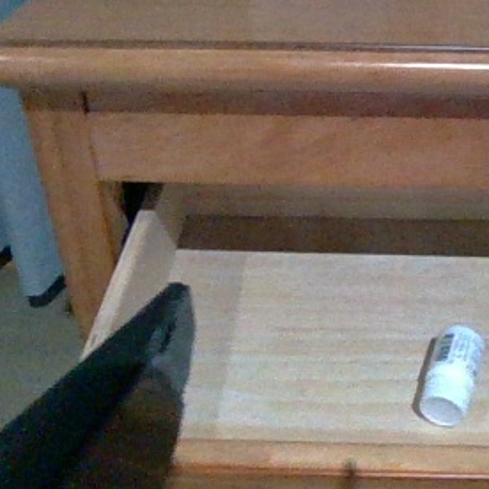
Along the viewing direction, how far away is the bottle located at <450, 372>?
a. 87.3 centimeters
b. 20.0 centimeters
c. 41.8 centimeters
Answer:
c
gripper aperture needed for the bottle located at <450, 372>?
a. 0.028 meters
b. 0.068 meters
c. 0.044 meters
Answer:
a
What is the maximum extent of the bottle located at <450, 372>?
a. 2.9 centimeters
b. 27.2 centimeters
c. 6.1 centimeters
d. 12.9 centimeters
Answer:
c
